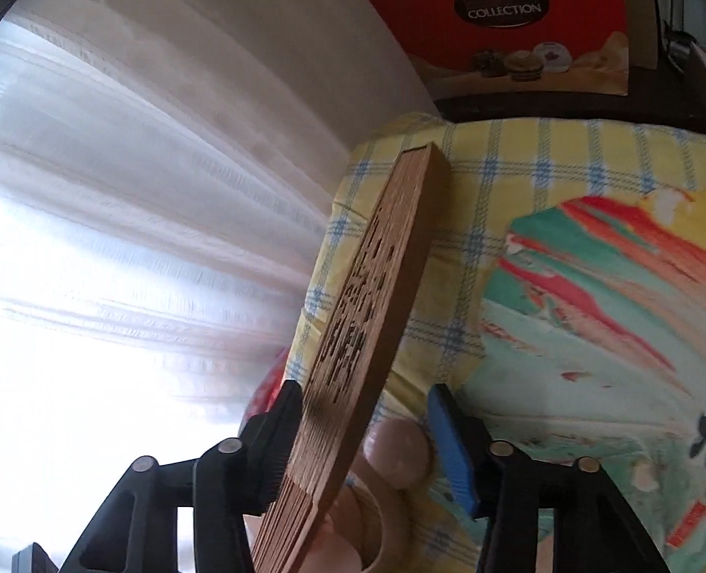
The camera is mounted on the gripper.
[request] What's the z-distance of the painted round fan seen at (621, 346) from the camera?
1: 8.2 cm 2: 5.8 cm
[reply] 1: 8.2 cm
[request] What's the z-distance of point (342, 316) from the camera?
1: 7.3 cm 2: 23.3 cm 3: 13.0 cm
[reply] 3: 13.0 cm
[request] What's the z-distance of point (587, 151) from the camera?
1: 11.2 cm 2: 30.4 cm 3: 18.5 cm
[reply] 1: 11.2 cm
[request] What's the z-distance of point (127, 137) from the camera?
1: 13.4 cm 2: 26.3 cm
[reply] 1: 13.4 cm
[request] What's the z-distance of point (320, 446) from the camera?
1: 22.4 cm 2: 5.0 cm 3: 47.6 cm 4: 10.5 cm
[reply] 4: 10.5 cm
